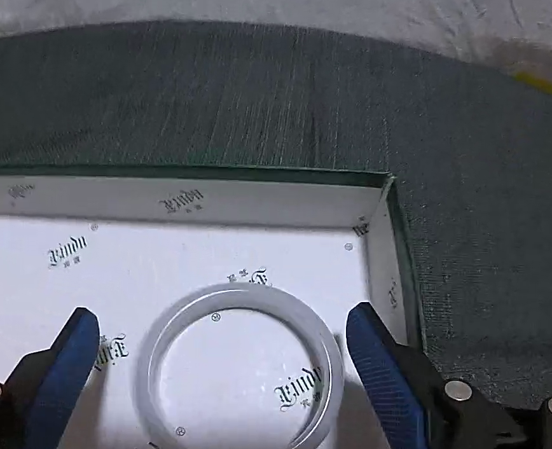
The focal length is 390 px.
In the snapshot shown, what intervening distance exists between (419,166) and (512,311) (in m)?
0.089

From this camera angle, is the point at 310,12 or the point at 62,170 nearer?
the point at 62,170

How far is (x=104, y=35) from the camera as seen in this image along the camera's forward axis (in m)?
0.260

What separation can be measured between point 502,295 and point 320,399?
3.95 inches

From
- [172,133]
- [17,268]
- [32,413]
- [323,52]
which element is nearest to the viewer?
[32,413]

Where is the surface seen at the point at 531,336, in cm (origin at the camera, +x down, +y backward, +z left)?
(5.2, -14.8, -12.1)

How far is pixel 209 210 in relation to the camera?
5.88 inches

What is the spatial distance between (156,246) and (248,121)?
0.096m

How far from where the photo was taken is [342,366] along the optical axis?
129 mm

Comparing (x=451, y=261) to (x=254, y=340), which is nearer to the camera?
(x=254, y=340)

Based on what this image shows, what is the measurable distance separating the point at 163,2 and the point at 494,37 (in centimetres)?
27.3

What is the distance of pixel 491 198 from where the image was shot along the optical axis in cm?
19.0

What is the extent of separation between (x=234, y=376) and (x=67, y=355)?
2.37 inches

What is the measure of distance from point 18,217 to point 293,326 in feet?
0.433

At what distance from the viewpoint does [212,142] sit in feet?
0.665

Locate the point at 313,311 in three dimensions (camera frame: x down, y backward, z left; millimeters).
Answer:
(31, -138, -14)

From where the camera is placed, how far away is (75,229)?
152mm

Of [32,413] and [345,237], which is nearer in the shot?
[32,413]

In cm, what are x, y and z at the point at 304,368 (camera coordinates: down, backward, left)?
(5.0, -13.1, -1.1)

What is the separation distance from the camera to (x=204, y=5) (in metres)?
0.269

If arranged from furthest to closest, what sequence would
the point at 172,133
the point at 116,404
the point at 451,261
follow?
the point at 172,133, the point at 451,261, the point at 116,404

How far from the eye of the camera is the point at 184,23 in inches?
10.49

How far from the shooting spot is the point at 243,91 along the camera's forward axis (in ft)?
0.736
